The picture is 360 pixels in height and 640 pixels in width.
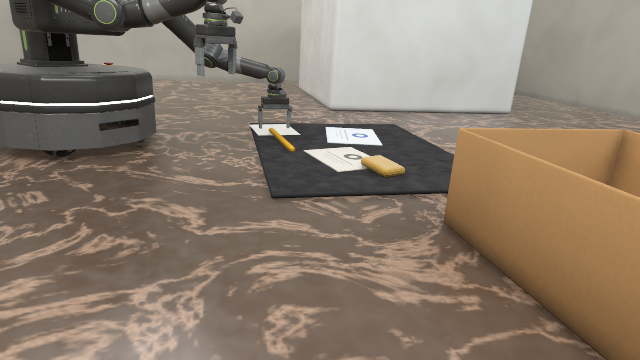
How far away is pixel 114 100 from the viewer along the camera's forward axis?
51.80 inches

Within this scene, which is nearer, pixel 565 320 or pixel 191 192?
pixel 565 320

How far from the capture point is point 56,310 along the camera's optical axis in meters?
0.604

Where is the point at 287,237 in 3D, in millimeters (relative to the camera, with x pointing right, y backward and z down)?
(-69, -867, 121)

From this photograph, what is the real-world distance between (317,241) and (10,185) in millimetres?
826

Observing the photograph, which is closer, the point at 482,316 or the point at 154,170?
the point at 482,316

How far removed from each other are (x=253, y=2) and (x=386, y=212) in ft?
10.237

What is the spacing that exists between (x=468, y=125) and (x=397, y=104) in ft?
1.511

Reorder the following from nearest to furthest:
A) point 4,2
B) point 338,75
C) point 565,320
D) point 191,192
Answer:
point 565,320, point 191,192, point 338,75, point 4,2

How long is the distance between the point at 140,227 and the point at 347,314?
0.499 metres

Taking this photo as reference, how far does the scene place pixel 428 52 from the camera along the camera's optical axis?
2.464 m

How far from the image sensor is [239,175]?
1.237 metres

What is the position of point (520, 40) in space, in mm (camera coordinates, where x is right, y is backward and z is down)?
(1253, -2569, -872)

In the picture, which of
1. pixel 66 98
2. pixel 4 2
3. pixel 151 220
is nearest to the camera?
pixel 151 220

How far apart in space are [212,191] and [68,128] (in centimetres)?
53.9

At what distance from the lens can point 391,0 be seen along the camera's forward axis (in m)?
2.319

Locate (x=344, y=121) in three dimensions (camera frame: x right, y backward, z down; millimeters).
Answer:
(130, -2178, -310)

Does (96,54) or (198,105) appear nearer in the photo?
(198,105)

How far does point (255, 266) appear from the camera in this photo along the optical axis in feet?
2.463

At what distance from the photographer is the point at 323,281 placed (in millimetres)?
716

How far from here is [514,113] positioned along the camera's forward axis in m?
2.811

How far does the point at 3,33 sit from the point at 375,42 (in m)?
2.988

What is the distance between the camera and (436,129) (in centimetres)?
210.6
